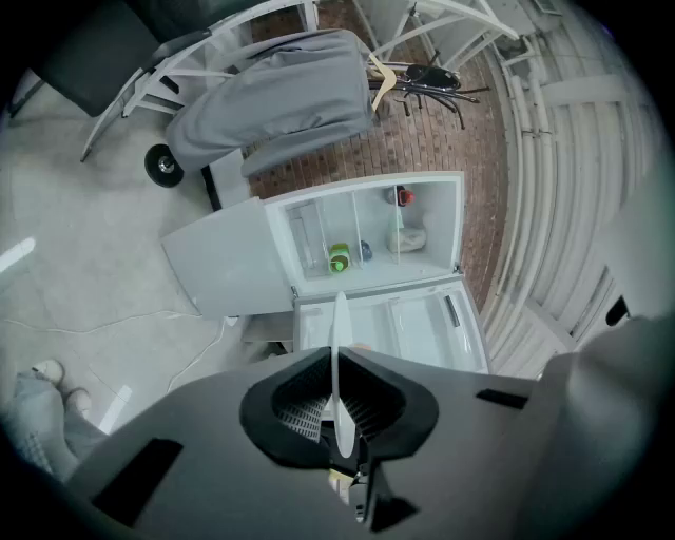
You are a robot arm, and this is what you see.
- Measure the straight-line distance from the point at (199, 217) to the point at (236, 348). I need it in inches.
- roughly 39 inches
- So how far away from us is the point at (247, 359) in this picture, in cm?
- Its depth is about 110 centimetres.
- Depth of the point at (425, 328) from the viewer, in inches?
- Close to 21 inches.
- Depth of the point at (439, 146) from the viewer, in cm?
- Roughly 84 centimetres from the viewpoint.
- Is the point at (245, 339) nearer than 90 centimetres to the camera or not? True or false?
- False
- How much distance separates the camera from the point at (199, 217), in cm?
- 89 centimetres or so.
